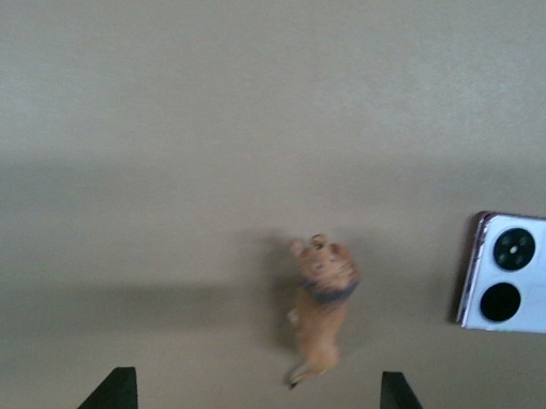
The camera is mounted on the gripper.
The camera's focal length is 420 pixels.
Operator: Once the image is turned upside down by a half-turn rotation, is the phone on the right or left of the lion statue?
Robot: Left
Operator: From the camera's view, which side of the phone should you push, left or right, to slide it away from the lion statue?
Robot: Left
